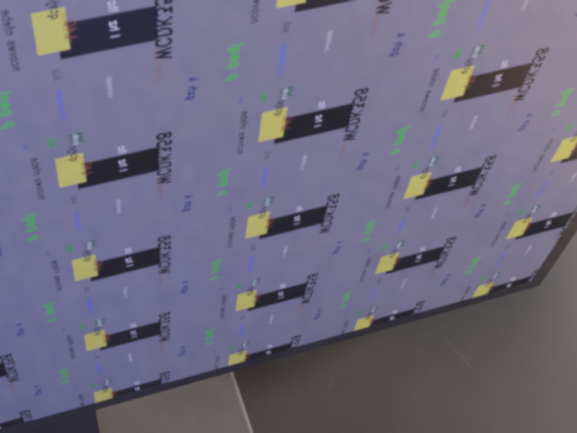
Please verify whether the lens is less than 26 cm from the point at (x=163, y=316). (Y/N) N
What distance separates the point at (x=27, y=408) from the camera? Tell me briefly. Maybe 45.9 cm.
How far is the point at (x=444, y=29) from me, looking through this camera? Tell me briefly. I'd say 31.5 cm.
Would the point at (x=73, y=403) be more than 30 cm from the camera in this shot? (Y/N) Y
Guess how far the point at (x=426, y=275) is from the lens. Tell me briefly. 48.0 cm or so.
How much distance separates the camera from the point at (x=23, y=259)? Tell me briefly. 34.9 cm.
